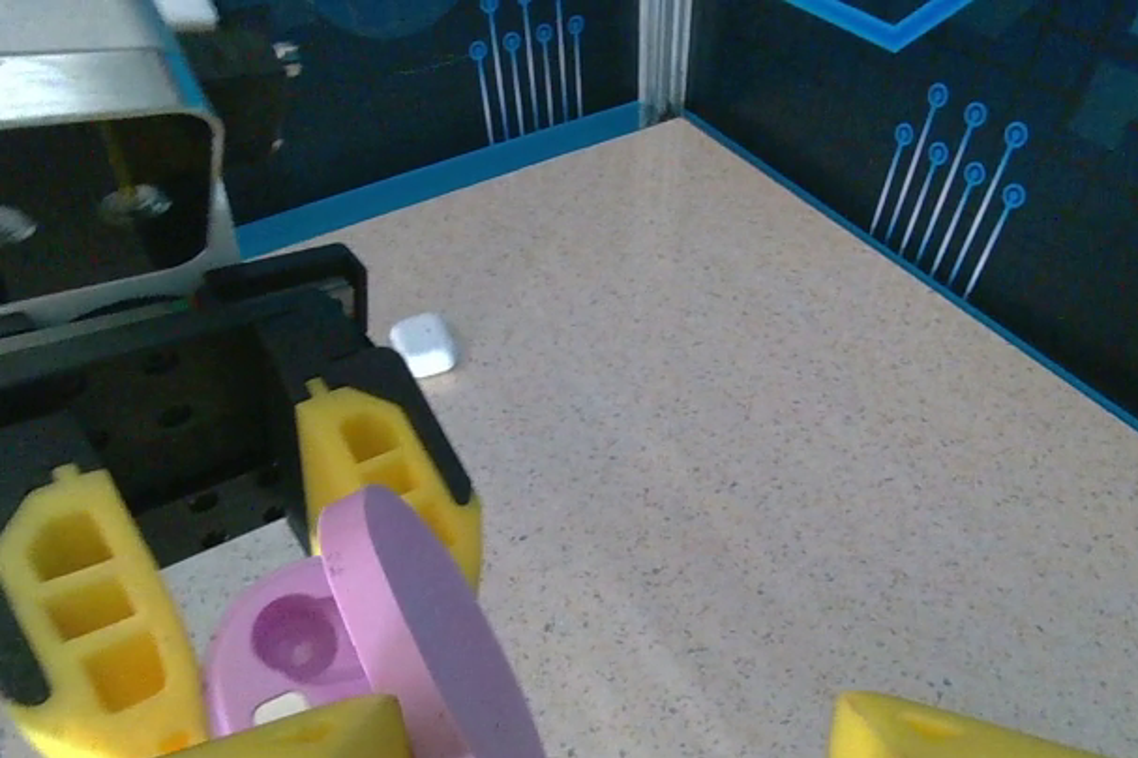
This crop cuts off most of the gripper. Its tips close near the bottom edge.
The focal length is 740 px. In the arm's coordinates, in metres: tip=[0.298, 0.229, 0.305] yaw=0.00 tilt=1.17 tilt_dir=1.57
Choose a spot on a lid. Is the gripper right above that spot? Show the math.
Lid: at (435, 655)
Going straight down, the gripper lands: below the image
Gap right in the image ≈ -0.025 m
Gap up in the image ≈ 0.012 m
Image right, in the arm's axes = (cos(yaw), sin(yaw)) = (cos(0.00), sin(0.00)) = (1.000, 0.000)
Image up, in the arm's axes = (-sin(yaw), cos(yaw)) = (0.000, 1.000)
Move = gap right × image right + gap up × image up = -0.025 × (1.000, 0.000) + 0.012 × (0.000, 1.000) = (-0.025, 0.012) m
Target = tip + move = (0.298, 0.229) + (-0.025, 0.012) = (0.273, 0.241) m
Length of the move = √((-0.025)² + 0.012²) = 0.028 m
Lined up (within 0.02 m)? 0.028 ≥ 0.02, so no
